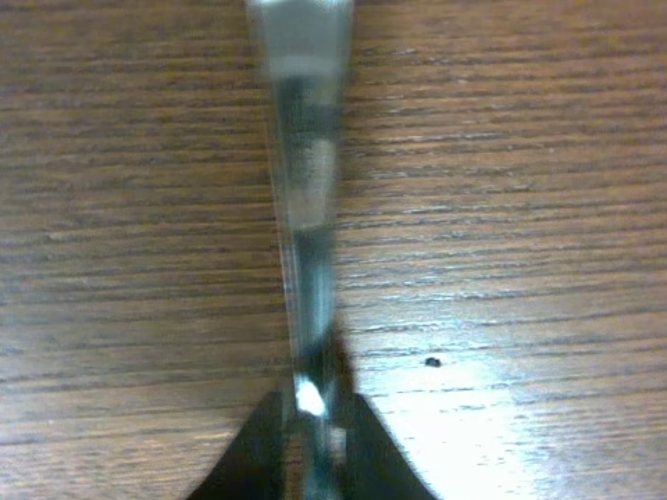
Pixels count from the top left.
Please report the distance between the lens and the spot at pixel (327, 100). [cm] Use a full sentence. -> The estimated depth of the spot at pixel (327, 100) from the camera is 7.9 centimeters.
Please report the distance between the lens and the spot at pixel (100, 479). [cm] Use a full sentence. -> The estimated depth of the spot at pixel (100, 479) from the camera is 9.8 centimeters.
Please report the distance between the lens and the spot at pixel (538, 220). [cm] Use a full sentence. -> The estimated depth of the spot at pixel (538, 220) from the camera is 9.0 centimeters.
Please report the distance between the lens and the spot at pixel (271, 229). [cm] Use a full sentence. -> The estimated depth of the spot at pixel (271, 229) from the camera is 8.5 centimeters.
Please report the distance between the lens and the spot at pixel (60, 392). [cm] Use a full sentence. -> The estimated depth of the spot at pixel (60, 392) from the camera is 9.1 centimeters.
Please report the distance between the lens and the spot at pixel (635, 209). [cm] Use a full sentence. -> The estimated depth of the spot at pixel (635, 209) from the camera is 9.2 centimeters.
